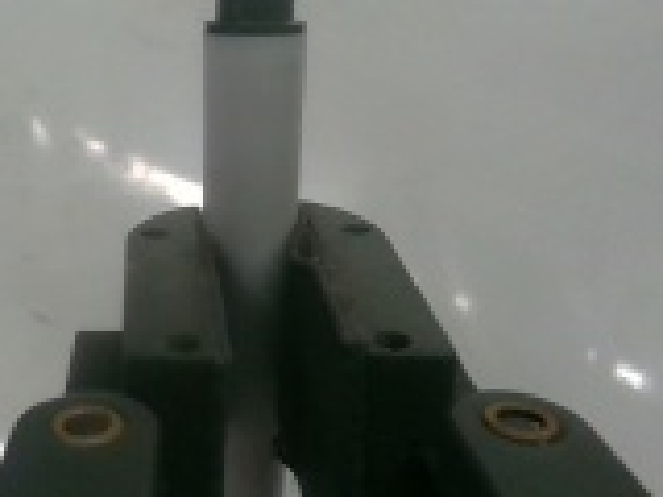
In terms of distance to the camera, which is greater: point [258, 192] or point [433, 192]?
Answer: point [433, 192]
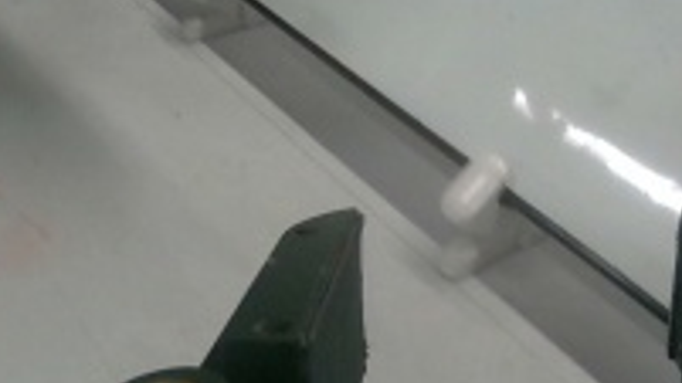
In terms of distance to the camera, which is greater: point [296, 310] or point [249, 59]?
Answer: point [249, 59]
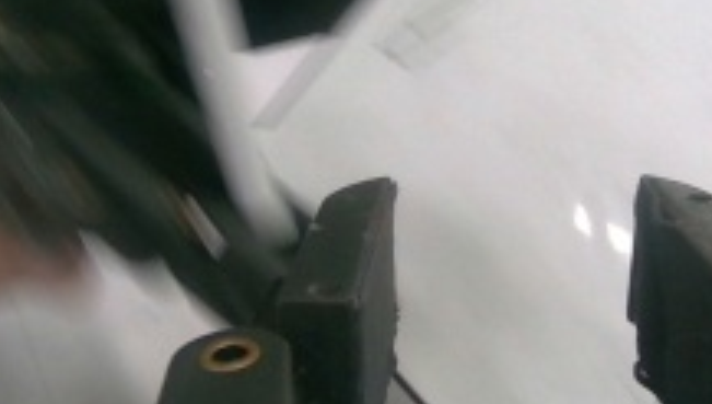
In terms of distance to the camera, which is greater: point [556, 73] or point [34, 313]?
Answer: point [34, 313]
